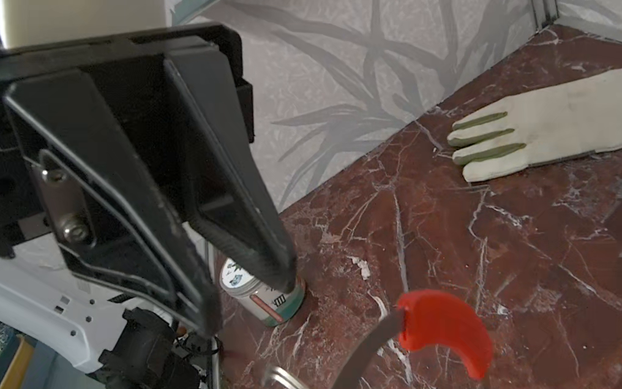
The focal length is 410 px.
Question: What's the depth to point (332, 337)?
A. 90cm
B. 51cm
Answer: B. 51cm

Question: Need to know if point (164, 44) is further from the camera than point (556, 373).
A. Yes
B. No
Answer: B. No

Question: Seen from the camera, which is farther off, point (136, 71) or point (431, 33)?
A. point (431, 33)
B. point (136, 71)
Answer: A. point (431, 33)

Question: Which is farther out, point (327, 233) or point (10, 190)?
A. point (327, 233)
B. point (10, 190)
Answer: A. point (327, 233)

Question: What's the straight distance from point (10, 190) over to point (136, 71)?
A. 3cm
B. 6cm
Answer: B. 6cm

